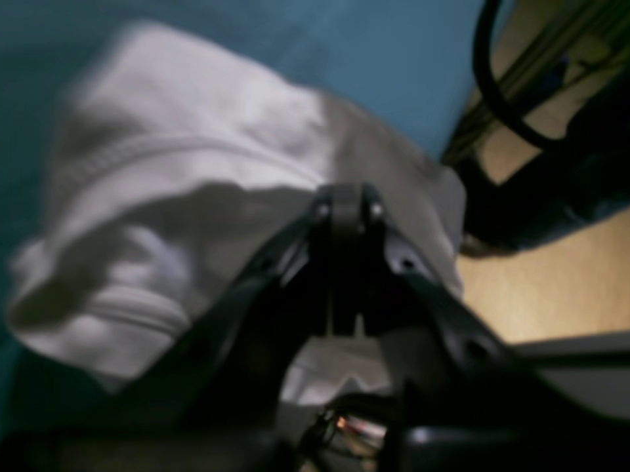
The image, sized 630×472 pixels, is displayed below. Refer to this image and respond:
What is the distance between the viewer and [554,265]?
127.2cm

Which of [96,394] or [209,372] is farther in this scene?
[96,394]

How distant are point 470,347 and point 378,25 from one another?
1.246ft

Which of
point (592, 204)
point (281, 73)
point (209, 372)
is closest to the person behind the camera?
point (209, 372)

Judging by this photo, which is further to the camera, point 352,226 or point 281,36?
point 281,36

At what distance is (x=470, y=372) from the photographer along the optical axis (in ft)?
0.184

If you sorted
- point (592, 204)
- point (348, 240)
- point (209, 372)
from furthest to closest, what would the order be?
1. point (592, 204)
2. point (348, 240)
3. point (209, 372)

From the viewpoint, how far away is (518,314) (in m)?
1.166

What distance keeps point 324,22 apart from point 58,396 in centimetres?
35.6

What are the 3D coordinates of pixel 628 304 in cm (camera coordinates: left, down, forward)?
(-123.0, 27.0, 128.6)

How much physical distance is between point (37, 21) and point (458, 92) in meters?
0.357

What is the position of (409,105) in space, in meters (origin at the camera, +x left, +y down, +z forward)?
(-0.089, -0.123, 0.331)

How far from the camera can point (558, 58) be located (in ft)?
2.383

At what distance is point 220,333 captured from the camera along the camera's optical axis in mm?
67

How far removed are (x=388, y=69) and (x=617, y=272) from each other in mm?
1550

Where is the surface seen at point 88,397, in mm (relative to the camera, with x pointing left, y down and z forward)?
(125, 90, 207)

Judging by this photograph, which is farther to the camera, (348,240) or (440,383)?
(348,240)

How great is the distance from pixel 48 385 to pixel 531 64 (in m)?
0.968

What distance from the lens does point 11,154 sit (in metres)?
0.242

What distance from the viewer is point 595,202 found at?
0.847 meters

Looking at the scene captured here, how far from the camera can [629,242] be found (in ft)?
4.595

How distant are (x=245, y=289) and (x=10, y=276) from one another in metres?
0.213

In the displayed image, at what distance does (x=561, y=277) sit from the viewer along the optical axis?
1260mm
